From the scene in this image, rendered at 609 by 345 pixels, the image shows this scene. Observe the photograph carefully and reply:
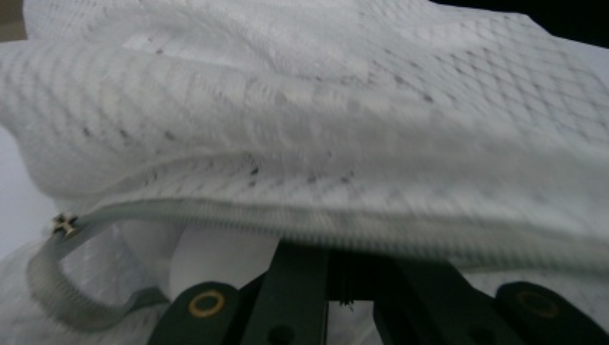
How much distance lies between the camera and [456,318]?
51 mm

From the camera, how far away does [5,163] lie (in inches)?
7.25

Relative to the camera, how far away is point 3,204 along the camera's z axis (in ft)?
0.539

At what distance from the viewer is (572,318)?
2.11 inches

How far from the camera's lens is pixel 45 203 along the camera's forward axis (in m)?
0.165

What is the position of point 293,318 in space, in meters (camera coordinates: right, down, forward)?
(-0.002, 0.025, 0.053)

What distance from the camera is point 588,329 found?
51 mm

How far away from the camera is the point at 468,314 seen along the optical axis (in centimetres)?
5.2

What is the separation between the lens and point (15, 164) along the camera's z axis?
18.3 cm

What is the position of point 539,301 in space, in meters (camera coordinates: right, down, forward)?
(0.043, 0.024, 0.057)

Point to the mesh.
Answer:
(323, 108)
